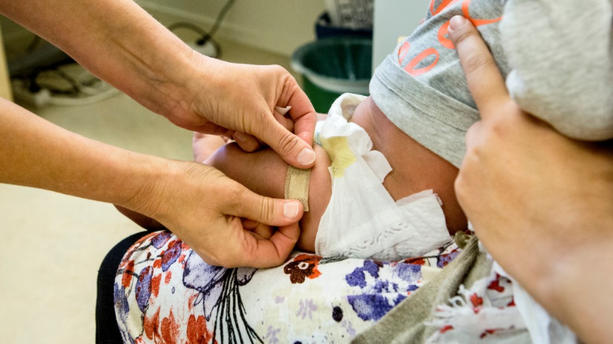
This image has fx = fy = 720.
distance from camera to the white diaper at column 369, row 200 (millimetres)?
Approx. 765 millimetres.
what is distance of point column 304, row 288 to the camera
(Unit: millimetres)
Approx. 725 millimetres.
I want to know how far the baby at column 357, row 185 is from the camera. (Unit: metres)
Approx. 0.767 metres.
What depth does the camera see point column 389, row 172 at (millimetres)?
Approx. 770 millimetres.
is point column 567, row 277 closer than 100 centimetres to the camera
Yes.
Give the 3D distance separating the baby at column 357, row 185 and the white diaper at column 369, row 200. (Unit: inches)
Approx. 0.8 inches.
